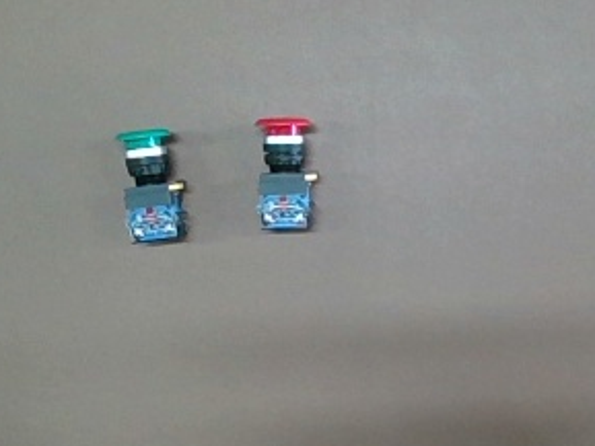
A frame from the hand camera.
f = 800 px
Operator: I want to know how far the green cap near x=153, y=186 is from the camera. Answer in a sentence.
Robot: From the lens, the green cap near x=153, y=186 is about 22.9 inches away.
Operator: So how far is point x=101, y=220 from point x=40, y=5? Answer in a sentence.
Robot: The distance separating point x=101, y=220 and point x=40, y=5 is roughly 6.3 inches.
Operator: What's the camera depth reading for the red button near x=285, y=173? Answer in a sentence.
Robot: The distance between the lens and the red button near x=285, y=173 is 22.3 inches.
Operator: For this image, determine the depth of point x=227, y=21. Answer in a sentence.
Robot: The depth of point x=227, y=21 is 23.5 inches.
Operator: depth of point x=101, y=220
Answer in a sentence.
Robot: The estimated depth of point x=101, y=220 from the camera is 24.3 inches.
